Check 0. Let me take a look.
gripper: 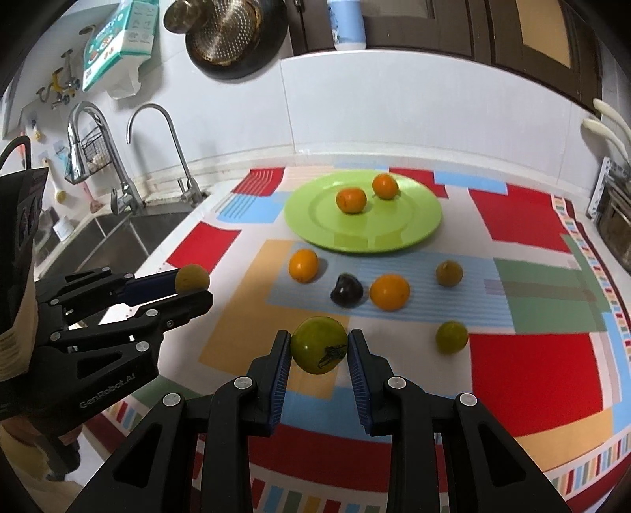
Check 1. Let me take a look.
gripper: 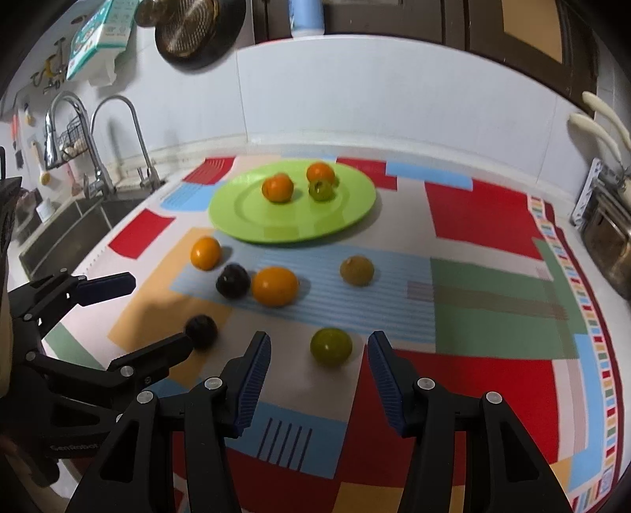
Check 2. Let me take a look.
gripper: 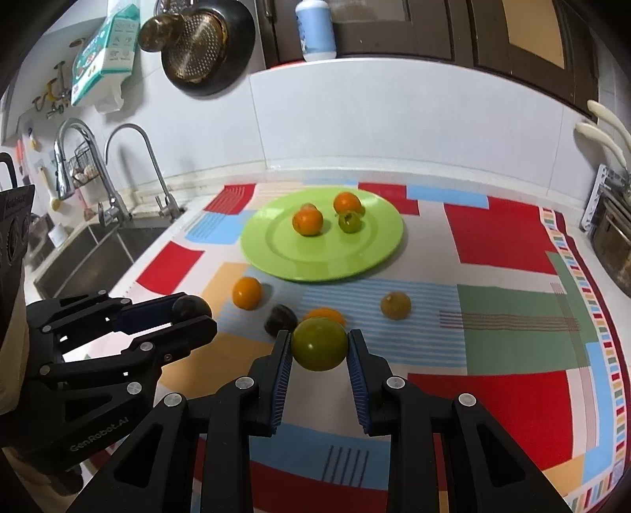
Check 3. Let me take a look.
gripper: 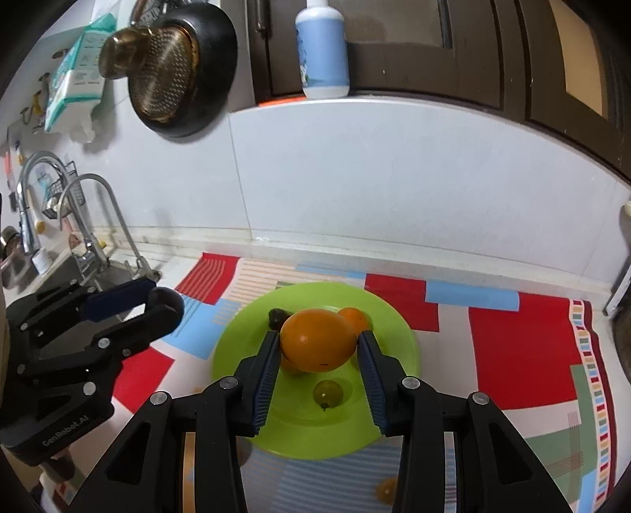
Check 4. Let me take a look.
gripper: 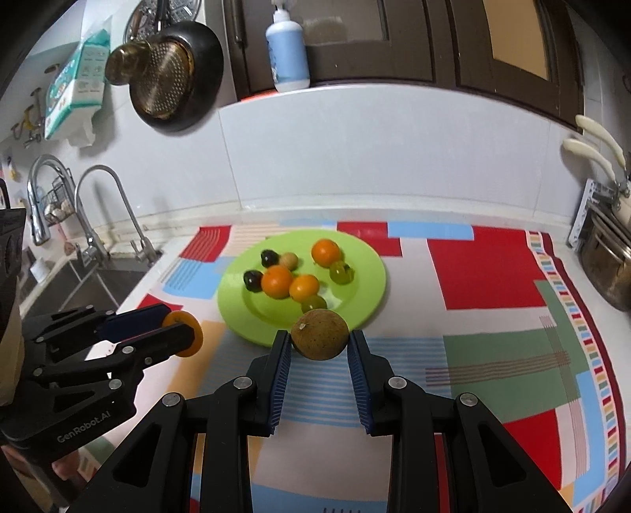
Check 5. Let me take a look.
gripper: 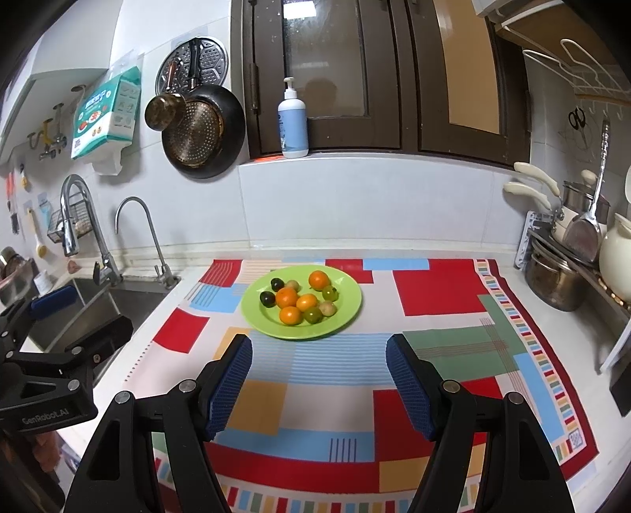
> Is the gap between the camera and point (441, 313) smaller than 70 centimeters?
Yes.
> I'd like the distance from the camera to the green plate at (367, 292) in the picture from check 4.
27.9 centimeters.
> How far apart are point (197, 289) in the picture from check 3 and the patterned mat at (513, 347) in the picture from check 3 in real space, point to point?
46.2 centimeters.
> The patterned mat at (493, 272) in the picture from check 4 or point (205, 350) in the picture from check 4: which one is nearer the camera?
Point (205, 350) in the picture from check 4.
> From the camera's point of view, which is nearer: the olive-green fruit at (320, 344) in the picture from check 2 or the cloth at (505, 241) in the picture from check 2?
The olive-green fruit.
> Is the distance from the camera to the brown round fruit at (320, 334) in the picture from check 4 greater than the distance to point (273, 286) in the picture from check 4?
No.
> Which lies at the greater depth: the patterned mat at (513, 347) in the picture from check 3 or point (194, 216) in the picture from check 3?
Point (194, 216) in the picture from check 3.
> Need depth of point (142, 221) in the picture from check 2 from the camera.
52.6 centimeters.
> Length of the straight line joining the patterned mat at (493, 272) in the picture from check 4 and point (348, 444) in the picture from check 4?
30.2 centimeters.
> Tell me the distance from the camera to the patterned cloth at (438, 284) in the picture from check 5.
46.9 centimeters.
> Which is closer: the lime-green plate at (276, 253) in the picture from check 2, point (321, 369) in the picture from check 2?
Point (321, 369) in the picture from check 2.
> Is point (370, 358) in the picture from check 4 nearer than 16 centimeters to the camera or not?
Yes.
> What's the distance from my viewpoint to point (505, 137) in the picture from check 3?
18.4 centimeters.
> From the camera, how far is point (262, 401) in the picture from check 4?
6.9 centimeters.
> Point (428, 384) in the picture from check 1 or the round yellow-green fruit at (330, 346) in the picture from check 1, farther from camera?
The round yellow-green fruit at (330, 346) in the picture from check 1.
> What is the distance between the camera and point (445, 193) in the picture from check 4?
35.9 centimeters.
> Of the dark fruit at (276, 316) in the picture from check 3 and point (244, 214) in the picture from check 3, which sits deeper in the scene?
Point (244, 214) in the picture from check 3.
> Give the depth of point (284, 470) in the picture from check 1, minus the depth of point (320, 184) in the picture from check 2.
-31.3 centimeters.
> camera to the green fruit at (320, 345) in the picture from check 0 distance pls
10.5 centimeters.
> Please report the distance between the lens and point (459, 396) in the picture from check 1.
6.9 centimeters.
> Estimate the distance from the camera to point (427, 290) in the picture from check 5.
45.7 centimeters.
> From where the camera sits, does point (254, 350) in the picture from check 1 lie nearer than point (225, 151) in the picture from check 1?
Yes.
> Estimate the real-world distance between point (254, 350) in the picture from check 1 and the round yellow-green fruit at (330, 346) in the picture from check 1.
6.1 centimeters.
